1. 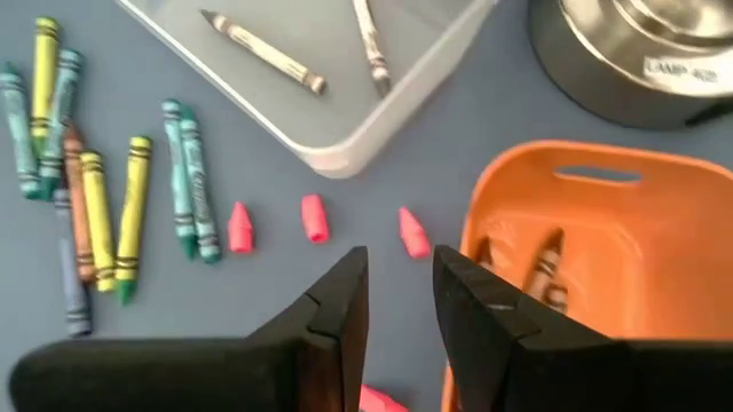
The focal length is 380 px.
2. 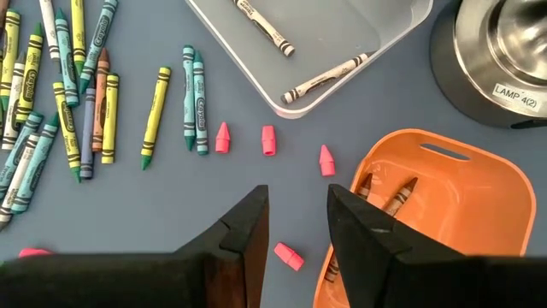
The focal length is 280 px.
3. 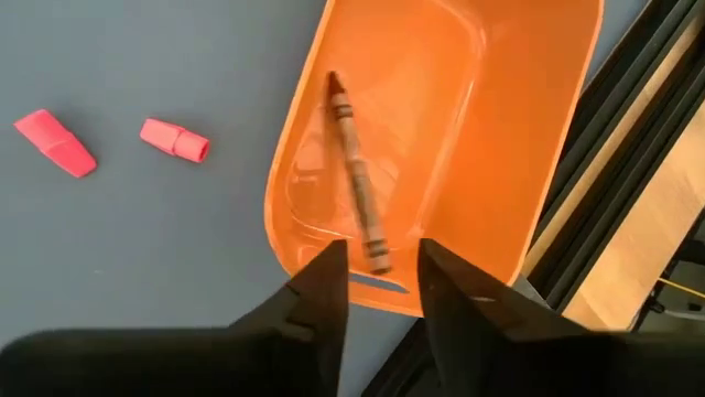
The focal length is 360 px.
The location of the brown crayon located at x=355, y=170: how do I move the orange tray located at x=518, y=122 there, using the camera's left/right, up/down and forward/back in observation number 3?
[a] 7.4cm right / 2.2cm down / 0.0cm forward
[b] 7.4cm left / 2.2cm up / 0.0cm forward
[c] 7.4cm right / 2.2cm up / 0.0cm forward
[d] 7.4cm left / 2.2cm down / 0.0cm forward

d

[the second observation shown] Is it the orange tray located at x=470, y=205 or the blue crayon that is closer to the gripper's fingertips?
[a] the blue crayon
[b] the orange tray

a

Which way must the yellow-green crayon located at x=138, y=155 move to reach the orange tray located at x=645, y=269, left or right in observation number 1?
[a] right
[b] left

a

